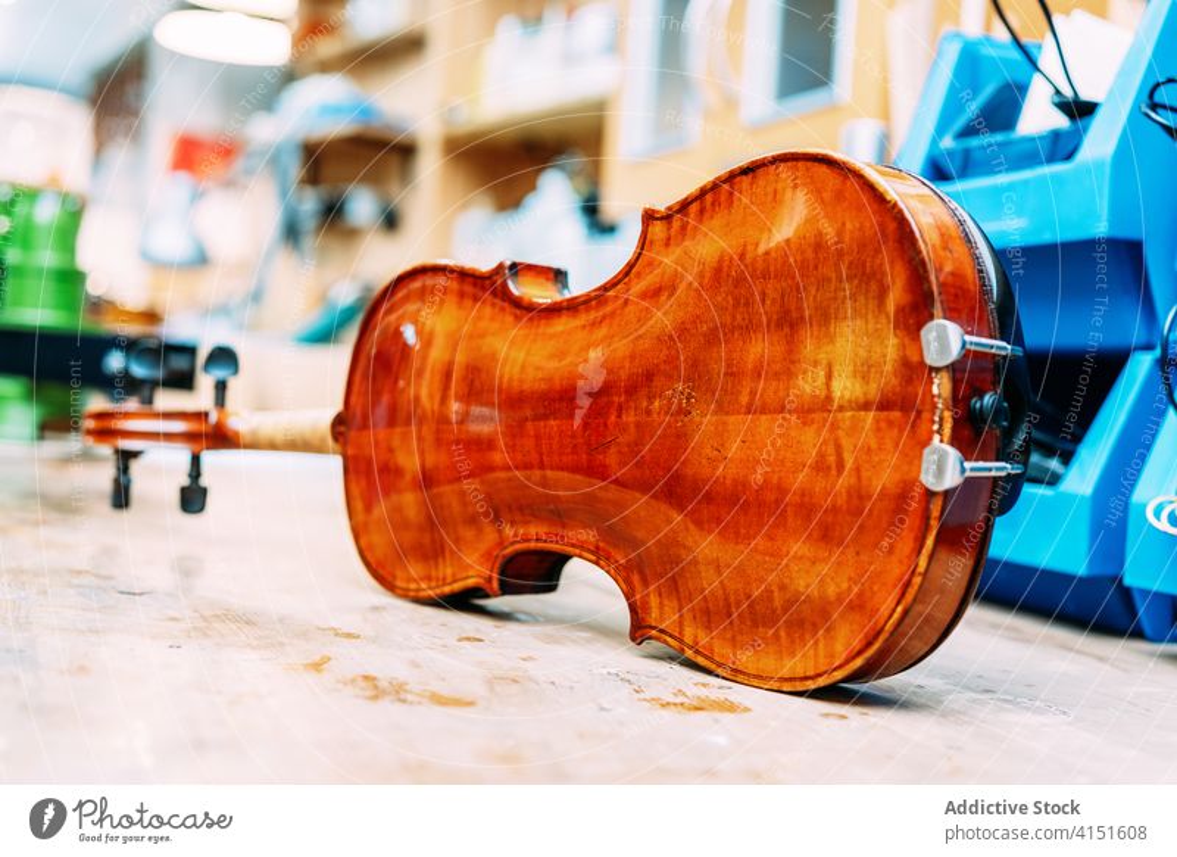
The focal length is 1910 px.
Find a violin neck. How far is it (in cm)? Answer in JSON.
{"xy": [214, 429], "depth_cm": 113.5}
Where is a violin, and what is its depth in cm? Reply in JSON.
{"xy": [687, 424], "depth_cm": 87.0}
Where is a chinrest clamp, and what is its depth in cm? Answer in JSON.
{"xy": [958, 343], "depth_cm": 78.8}
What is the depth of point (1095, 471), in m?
1.018
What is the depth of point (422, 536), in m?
0.996
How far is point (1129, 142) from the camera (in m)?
1.008
